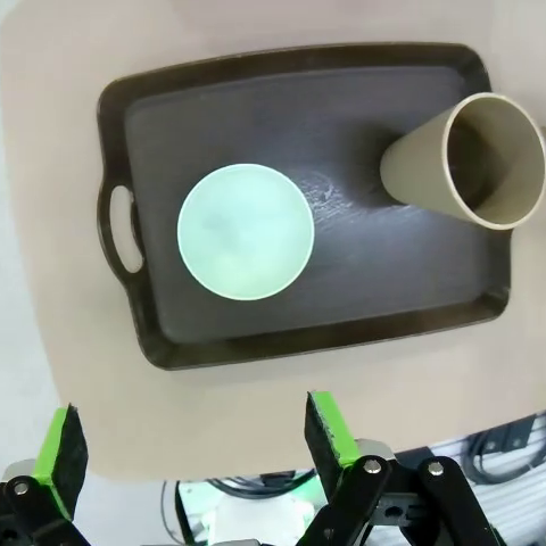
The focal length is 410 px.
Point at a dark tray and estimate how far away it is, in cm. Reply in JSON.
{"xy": [396, 270], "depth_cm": 39.3}
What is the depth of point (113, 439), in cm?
45.9
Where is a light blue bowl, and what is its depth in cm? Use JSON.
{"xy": [247, 221], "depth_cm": 37.6}
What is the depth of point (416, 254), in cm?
38.8
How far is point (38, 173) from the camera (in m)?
0.40
